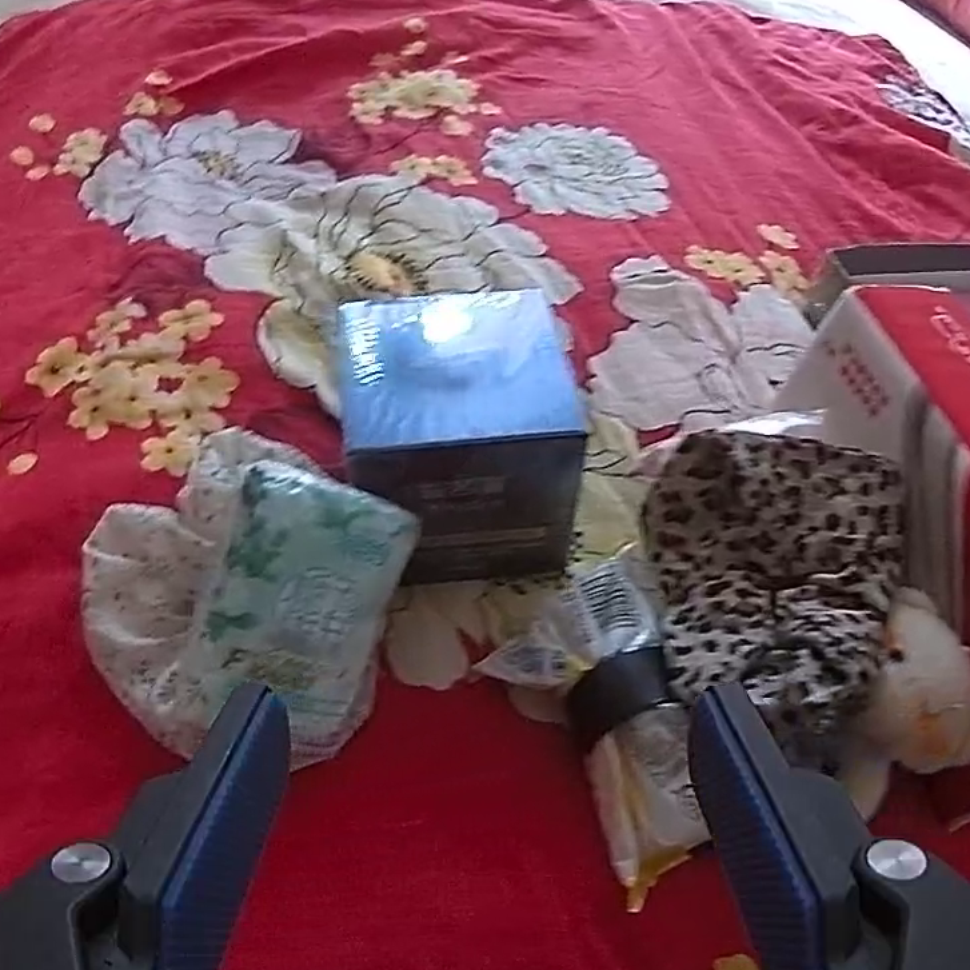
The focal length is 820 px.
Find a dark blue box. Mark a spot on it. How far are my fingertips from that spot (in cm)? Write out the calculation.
Where the fingertips would meet: pixel (493, 701), depth ≈ 13.1 cm
Dark blue box: pixel (455, 423), depth ≈ 24.7 cm
Forward = object depth - fingertip depth = 24.7 - 13.1 = 11.6 cm
Right of the fingertips ≈ -1.2 cm
Down from the fingertips ≈ -5.4 cm
Straight-line distance = √(forward² + right² + down²) = √(11.6² + (-1.2)² + (-5.4)²) = 12.9 cm
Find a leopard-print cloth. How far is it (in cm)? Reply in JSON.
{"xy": [770, 567], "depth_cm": 25.1}
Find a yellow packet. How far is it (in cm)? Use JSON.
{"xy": [637, 795], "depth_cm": 22.2}
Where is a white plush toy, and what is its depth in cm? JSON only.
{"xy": [929, 701], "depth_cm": 21.1}
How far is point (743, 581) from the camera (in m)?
0.25
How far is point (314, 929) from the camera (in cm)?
20.5
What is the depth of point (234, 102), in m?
0.46
